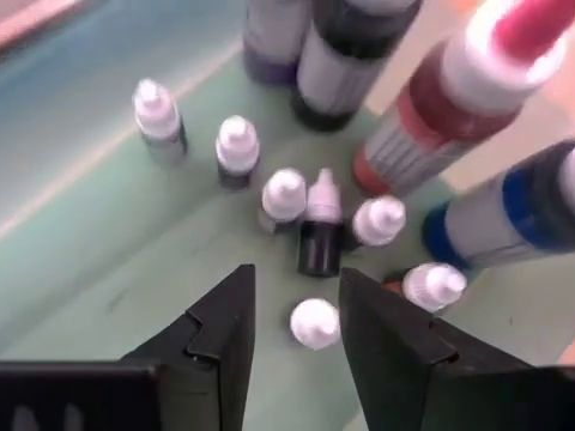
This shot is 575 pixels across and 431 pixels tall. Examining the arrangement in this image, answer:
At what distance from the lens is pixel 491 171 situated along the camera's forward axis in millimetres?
210

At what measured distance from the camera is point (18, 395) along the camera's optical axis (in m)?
0.034

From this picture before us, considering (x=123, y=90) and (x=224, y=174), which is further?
(x=123, y=90)

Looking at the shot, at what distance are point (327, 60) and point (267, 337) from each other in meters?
0.119

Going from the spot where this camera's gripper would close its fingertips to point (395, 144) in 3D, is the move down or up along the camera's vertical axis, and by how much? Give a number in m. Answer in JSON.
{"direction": "up", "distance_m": 0.047}

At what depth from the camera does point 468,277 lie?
192 millimetres

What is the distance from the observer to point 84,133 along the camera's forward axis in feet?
0.608

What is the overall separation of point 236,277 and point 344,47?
3.80 inches

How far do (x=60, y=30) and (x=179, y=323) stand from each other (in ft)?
0.651

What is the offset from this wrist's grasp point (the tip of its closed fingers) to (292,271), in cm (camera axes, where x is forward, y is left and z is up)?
(7.2, 0.2, -0.6)

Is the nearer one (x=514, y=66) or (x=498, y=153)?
(x=514, y=66)

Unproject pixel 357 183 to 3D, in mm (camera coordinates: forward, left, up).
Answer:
(197, -35, 16)

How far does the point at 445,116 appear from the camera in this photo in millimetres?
123

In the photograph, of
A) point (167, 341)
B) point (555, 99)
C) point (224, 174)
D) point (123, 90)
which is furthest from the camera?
point (555, 99)

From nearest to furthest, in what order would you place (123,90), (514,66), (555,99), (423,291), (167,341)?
(167,341)
(514,66)
(423,291)
(123,90)
(555,99)

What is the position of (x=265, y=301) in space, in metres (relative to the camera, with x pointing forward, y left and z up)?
(0.176, 0.010, -0.039)

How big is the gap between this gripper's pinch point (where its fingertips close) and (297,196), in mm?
49

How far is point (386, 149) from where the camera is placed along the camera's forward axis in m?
0.157

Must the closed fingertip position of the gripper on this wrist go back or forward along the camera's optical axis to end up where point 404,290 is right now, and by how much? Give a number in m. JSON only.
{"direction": "forward", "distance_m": 0.053}

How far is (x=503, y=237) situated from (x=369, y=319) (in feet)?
0.276

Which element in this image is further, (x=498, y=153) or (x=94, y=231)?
(x=498, y=153)

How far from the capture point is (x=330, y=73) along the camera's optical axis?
0.160 m

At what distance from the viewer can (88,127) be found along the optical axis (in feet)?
0.612

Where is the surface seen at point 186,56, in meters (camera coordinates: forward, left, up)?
(0.204, 0.054, 0.084)

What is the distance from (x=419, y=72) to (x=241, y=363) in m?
0.104

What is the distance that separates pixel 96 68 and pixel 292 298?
0.154 m

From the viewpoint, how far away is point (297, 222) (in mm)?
186
